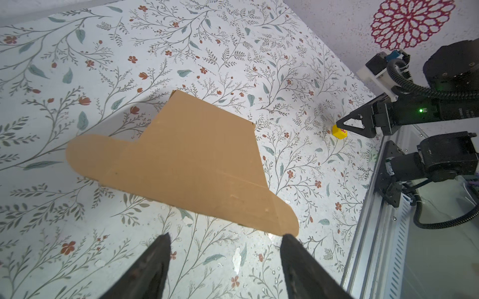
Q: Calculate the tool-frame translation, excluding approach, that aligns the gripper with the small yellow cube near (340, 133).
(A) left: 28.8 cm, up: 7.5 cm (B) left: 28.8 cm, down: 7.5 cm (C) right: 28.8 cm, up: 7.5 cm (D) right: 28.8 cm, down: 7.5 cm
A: (D)
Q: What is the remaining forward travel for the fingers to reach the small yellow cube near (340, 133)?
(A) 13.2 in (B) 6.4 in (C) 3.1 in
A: (A)
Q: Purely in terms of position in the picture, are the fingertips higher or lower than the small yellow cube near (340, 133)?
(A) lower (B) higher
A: (A)
